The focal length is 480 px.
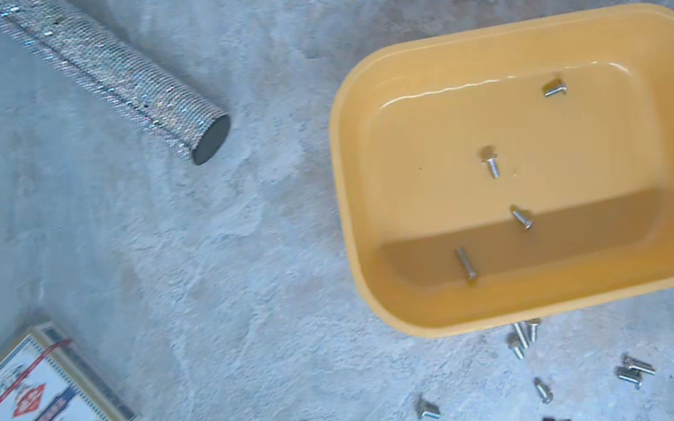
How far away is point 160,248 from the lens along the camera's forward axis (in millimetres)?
356

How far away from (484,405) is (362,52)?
24.4 centimetres

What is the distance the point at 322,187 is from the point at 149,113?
113mm

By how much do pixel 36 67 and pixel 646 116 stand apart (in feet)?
1.385

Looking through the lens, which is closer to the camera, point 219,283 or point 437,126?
point 437,126

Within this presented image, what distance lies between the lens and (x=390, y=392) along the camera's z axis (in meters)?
0.337

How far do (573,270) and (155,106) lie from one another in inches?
11.27

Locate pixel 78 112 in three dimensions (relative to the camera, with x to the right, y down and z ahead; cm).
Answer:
(-16.9, -6.5, 36.0)

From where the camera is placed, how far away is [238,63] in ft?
1.129

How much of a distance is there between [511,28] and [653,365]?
242 millimetres

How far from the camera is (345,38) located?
1.092ft

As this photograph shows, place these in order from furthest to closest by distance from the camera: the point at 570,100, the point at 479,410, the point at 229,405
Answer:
1. the point at 229,405
2. the point at 479,410
3. the point at 570,100

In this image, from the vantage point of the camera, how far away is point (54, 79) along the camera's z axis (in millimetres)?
360

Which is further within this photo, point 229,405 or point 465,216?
point 229,405

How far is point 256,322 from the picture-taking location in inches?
13.72

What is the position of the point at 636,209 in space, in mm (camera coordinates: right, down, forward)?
(211, 0, 304)

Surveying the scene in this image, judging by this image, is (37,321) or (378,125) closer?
(378,125)

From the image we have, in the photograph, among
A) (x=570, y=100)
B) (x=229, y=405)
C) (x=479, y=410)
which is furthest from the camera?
(x=229, y=405)

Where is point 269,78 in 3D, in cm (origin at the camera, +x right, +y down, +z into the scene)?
(-4.4, -8.7, 34.2)

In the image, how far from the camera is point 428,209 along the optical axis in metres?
0.327

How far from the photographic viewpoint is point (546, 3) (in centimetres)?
30.9

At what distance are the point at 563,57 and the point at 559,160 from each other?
0.067 meters

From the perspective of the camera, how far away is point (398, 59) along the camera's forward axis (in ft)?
0.924
